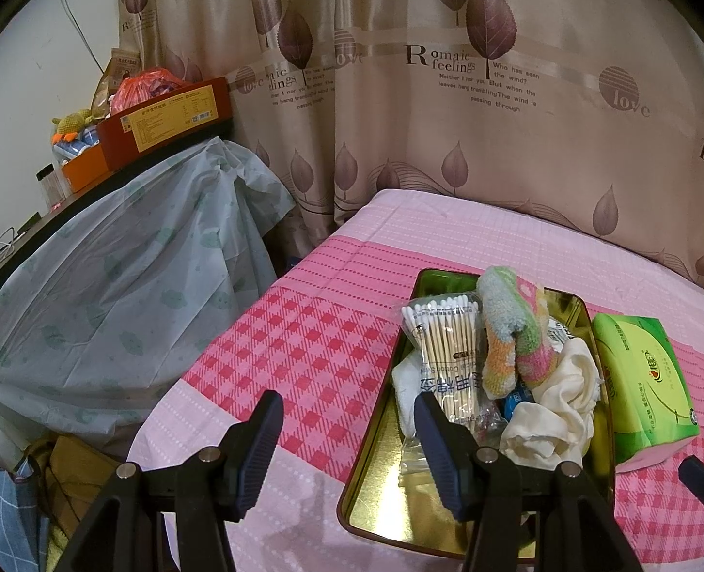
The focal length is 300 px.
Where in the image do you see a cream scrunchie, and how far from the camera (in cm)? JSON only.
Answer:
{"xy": [561, 403], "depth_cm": 12.0}

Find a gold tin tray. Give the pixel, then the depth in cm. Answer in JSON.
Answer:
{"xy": [392, 510], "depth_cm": 15.7}

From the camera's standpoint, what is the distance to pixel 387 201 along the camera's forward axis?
0.540 meters

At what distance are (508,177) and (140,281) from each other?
791mm

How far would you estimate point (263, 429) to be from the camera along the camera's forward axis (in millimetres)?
88

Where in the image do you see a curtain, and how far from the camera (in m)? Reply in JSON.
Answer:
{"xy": [449, 127], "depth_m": 0.463}

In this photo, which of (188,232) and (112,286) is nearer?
(112,286)

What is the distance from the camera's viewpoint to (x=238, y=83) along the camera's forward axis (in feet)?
1.956

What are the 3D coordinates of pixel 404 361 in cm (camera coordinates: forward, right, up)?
(22.0, 4.0, -5.7)

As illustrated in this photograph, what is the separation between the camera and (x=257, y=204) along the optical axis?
0.797 metres

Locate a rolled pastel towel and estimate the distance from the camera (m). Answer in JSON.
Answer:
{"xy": [507, 335], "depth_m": 0.149}

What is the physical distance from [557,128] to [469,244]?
0.886ft

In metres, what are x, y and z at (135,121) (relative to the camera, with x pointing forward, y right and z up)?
(0.442, -0.461, 0.372)

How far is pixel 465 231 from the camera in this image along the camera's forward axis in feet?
1.428

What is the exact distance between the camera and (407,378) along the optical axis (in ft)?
0.675

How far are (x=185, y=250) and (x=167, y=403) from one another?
0.493 m

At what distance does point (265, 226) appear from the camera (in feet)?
2.862

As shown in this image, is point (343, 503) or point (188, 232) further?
point (188, 232)

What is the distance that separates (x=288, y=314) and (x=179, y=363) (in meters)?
0.482

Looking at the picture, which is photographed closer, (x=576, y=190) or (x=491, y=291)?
(x=491, y=291)

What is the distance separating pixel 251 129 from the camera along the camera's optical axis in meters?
0.684
